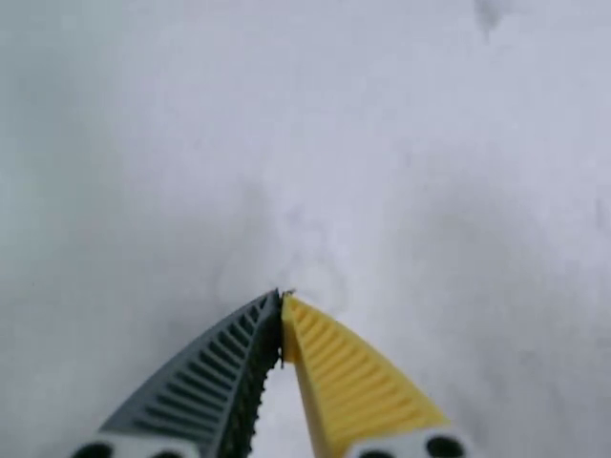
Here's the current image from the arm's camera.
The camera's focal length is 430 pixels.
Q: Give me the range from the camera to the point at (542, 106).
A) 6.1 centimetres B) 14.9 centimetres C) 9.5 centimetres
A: B
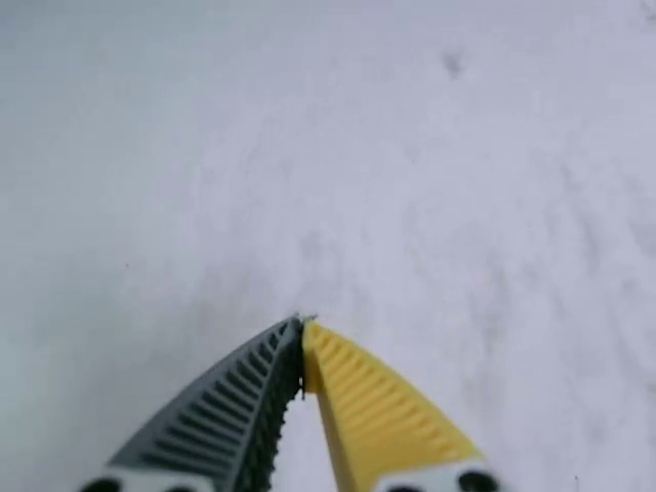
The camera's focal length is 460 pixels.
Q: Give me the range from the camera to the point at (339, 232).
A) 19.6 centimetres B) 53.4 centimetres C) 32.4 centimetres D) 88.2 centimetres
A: A
